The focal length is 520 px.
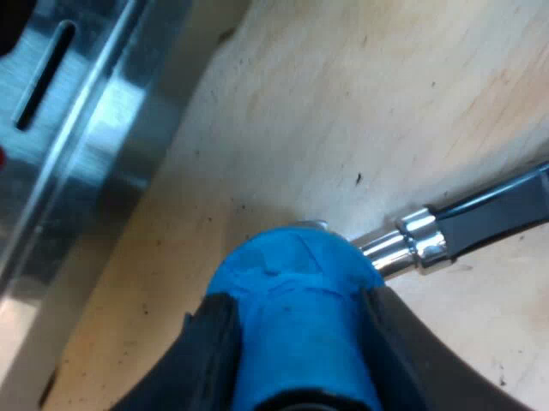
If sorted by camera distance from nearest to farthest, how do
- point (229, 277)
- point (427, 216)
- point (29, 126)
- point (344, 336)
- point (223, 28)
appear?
point (344, 336) → point (229, 277) → point (29, 126) → point (223, 28) → point (427, 216)

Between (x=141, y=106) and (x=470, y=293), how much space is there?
153mm

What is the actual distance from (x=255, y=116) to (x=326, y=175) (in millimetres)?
39

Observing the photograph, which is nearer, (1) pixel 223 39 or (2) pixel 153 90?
(2) pixel 153 90

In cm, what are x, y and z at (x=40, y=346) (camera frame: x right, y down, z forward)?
(-8.2, 4.4, 17.9)

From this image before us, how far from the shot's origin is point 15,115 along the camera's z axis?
0.163 metres

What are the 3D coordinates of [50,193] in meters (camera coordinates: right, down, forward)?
(-0.073, -0.008, 0.165)

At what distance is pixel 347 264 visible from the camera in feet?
0.420

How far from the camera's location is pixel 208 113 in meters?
0.221

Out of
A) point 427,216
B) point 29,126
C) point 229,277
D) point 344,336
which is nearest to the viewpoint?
point 344,336

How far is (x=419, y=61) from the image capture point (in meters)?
0.223

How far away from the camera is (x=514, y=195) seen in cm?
21.0

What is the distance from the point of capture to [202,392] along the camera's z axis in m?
0.082

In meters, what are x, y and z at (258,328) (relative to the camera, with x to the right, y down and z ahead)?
(-0.005, 0.022, 0.104)

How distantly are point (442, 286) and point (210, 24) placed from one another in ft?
0.462

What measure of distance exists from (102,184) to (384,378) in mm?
116

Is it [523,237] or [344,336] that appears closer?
[344,336]

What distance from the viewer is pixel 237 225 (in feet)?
0.726

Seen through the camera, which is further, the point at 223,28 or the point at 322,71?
the point at 322,71

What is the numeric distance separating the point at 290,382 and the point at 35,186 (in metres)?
0.119

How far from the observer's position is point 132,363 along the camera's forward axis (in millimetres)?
220

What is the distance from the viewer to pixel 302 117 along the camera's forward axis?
0.222 metres

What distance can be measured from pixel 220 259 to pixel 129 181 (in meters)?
0.054
